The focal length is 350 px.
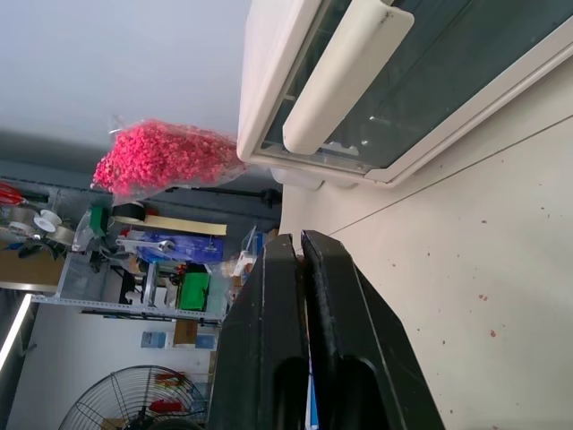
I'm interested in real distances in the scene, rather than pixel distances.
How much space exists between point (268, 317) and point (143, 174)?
414 mm

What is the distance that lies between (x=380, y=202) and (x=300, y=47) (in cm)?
28.8

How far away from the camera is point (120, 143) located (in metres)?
0.440

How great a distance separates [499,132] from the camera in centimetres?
29.1

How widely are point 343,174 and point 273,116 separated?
0.326ft

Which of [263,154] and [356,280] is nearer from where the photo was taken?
[356,280]

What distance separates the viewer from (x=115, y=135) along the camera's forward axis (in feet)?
1.482

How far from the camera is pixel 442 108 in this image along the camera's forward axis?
284 mm

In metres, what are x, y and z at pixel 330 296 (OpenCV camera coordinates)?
(0.009, 0.016, 0.067)

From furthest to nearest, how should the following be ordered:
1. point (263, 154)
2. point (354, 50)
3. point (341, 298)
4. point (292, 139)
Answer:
point (263, 154) > point (292, 139) > point (354, 50) > point (341, 298)

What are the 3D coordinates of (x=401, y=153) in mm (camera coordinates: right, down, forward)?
(115, -57, 341)

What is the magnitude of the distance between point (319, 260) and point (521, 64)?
0.811 ft

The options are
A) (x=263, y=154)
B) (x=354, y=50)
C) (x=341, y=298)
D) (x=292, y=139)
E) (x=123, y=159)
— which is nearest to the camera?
(x=341, y=298)

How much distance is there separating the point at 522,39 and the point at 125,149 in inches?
15.92

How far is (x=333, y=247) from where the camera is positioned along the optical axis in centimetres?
8.2

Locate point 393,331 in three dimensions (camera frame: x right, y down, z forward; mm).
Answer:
(20, 21, 64)

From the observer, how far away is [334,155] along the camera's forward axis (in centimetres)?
34.7

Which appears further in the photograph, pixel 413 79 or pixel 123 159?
pixel 123 159

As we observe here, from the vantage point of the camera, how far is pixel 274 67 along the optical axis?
234mm

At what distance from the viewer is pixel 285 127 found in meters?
0.259

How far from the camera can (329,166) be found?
0.342 meters

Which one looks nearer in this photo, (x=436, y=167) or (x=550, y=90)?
(x=550, y=90)

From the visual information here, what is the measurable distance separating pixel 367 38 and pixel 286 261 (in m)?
0.139
